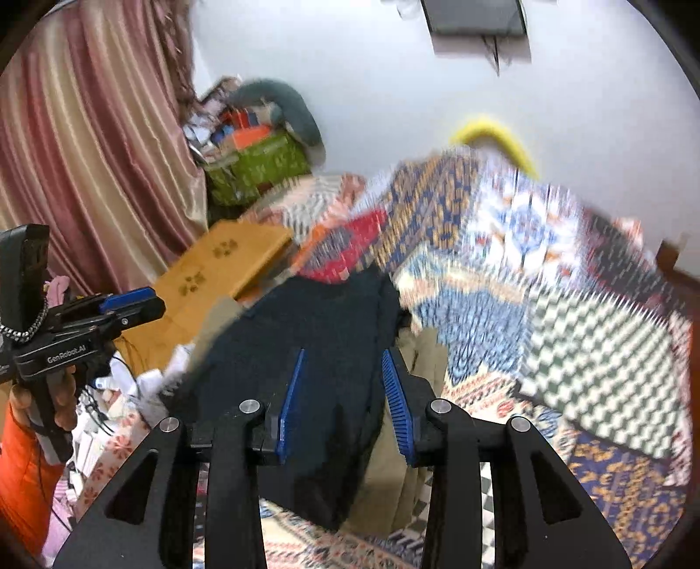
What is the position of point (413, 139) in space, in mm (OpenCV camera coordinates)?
(341, -733, 1140)

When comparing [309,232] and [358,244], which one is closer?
[358,244]

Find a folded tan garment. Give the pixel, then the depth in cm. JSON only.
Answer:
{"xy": [380, 481], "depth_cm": 17.3}

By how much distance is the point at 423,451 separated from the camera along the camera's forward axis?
0.210 feet

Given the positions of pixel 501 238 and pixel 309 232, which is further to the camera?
pixel 309 232

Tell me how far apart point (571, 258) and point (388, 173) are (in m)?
0.393

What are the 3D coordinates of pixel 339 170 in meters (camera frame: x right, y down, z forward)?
(-0.021, -0.716, 1.507)

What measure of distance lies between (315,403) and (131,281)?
151.3 cm

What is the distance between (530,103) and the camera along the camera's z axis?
2.289 ft

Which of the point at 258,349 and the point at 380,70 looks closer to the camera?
the point at 258,349

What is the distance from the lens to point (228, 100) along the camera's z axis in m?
1.234

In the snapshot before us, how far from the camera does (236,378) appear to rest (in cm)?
26.2

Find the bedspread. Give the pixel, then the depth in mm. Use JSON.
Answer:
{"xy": [547, 285], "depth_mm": 283}

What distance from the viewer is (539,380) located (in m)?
0.187

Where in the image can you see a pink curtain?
[88, 153]

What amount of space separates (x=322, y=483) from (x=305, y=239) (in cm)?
62.0

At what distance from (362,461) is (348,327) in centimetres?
12.8

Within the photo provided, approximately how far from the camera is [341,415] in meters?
0.202

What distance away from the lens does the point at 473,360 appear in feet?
0.715

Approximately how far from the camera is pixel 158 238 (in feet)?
4.157
